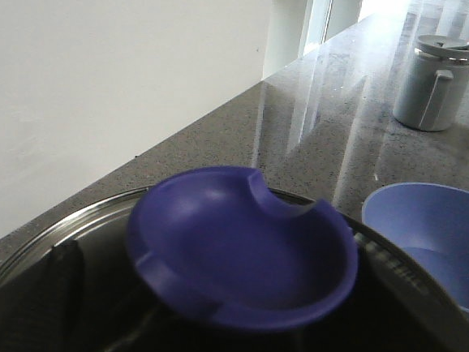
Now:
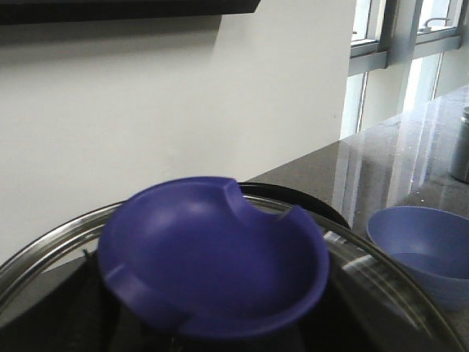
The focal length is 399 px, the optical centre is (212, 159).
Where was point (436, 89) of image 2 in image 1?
[328, 24]
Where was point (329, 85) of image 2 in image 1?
[253, 6]
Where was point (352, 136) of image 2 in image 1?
[276, 75]
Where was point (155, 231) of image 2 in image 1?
moved
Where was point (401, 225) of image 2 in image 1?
[389, 207]
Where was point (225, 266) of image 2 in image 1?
moved
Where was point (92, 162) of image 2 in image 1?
out of view
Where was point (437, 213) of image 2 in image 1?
[438, 187]
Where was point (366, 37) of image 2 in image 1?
out of view
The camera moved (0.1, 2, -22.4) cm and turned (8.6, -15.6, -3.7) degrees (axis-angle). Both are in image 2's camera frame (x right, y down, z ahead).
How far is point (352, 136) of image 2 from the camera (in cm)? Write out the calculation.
Match in image 1: (276, 75)
Lens distortion: small
Corrected for the turn = (276, 75) rotated by (-8.6, 15.6, 3.7) degrees = (397, 140)
Parallax in x = 397 - 352 = 45 px
Pixels from centre = 397 - 212 = 185 px
Depth = (focal length · move right - pixels from centre · move ahead) / parallax = (399 · 0.1 - 185 · (-22.4)) / 45 = (39.9 - (-4144)) / 45 = 4183.9 / 45 = 93.0 cm
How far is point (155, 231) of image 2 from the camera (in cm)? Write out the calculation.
Match in image 1: it moved, so can't triangulate
Depth ≈ 11.3 cm
